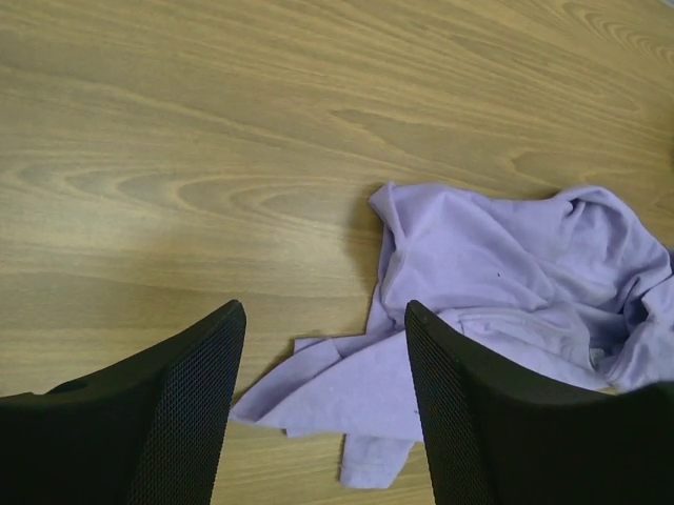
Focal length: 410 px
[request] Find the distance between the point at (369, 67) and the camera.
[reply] 32.7cm.
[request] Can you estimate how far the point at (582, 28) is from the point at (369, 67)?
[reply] 27.2cm.
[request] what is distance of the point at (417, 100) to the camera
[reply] 34.7cm.
